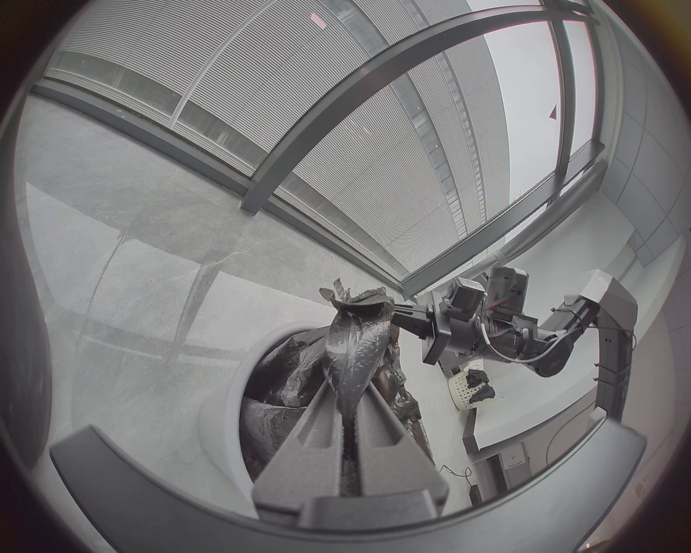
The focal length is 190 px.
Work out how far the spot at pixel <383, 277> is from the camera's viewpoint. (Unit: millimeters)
roughly 1371 mm
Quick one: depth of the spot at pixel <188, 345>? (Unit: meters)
roughly 0.260 m
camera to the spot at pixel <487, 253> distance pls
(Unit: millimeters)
roughly 1512 mm
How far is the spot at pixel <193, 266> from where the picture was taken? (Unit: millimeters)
roughly 347 mm
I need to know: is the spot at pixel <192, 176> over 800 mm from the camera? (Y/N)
N
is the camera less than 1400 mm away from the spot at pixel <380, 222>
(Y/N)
Y
